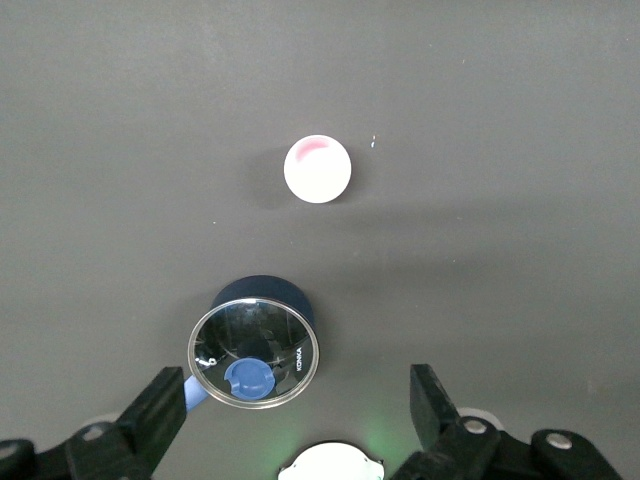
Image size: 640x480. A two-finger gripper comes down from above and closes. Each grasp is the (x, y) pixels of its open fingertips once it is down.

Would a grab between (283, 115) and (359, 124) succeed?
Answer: No

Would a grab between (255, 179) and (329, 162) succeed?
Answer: No

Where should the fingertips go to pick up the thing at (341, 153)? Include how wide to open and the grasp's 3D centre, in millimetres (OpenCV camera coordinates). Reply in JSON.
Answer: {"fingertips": [[281, 174], [353, 156]], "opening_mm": 90, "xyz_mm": [-8, -96, 471]}

